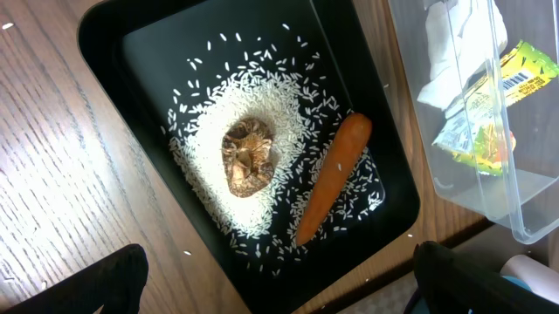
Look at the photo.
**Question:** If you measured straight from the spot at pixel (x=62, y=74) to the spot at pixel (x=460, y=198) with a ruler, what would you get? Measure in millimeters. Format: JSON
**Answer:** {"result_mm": 376}

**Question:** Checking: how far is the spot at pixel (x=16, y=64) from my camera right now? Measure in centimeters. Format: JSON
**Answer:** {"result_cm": 19}

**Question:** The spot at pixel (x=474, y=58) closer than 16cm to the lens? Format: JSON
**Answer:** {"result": false}

